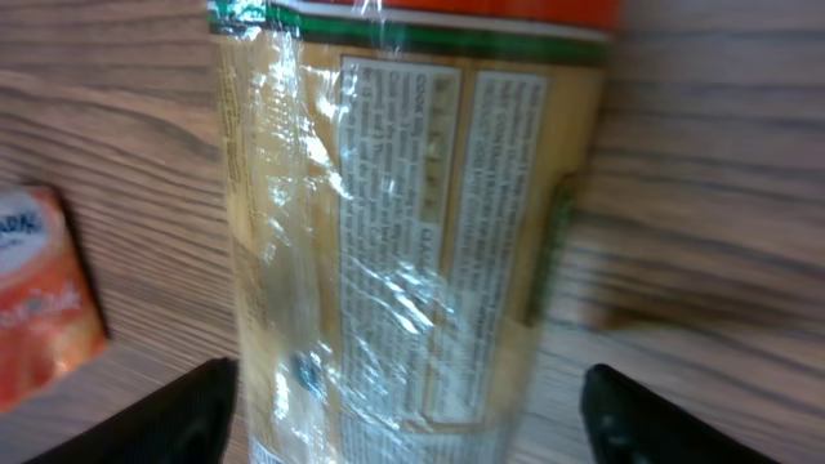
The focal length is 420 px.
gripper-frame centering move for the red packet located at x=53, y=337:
5.5 inches left, 1.3 inches down
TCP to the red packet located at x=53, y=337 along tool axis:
2.2 inches
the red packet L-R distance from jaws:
5.5 inches left
